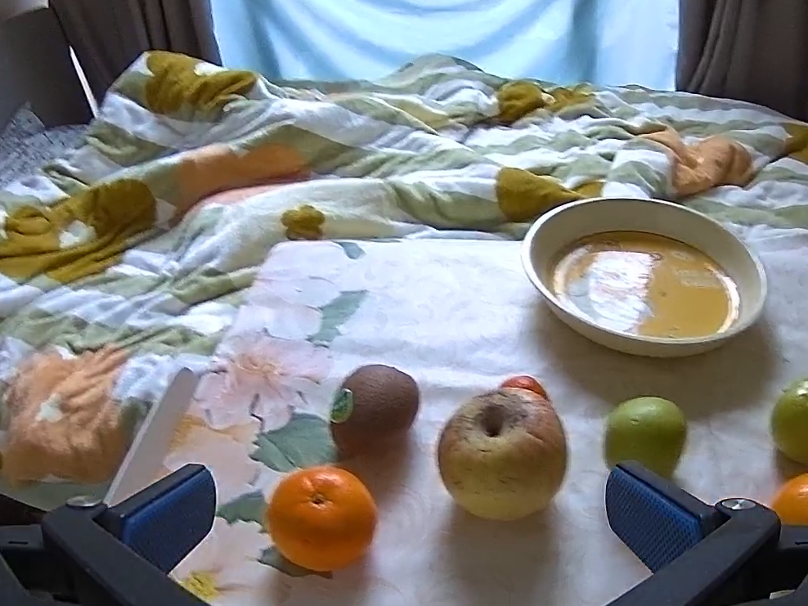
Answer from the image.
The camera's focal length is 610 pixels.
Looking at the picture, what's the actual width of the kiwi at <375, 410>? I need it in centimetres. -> 5.4 centimetres
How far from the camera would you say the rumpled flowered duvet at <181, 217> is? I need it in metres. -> Approximately 0.990 metres.
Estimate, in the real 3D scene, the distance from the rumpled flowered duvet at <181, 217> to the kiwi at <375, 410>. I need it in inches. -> About 30.8 inches, straight-line.
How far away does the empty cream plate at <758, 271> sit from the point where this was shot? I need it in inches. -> It's 16.6 inches away.
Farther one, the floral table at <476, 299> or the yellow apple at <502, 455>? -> That would be the floral table.
